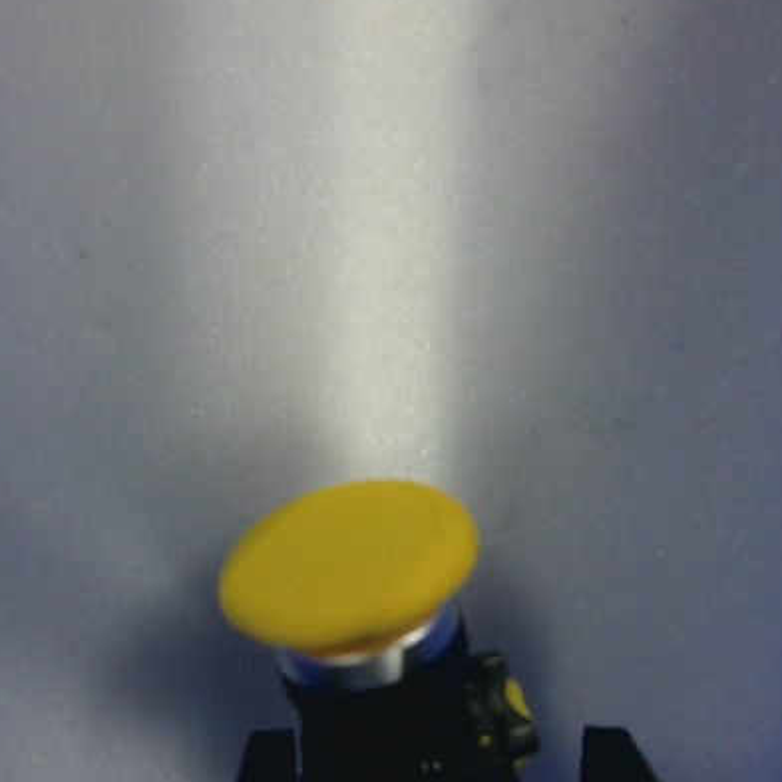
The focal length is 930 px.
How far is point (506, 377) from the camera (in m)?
0.17
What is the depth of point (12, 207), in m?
0.15
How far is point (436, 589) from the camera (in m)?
0.14
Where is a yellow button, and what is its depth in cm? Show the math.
Position in the image: (349, 568)
Opposite edges: (219, 582), (476, 556)
Apparent span = sqrt((476 - 219)^2 + (582 - 556)^2) = 258 px
Physical span ≈ 4.2 cm
Distance = focal length * physical span / apparent span = 930 * 4.2 / 258 = 15.1 cm
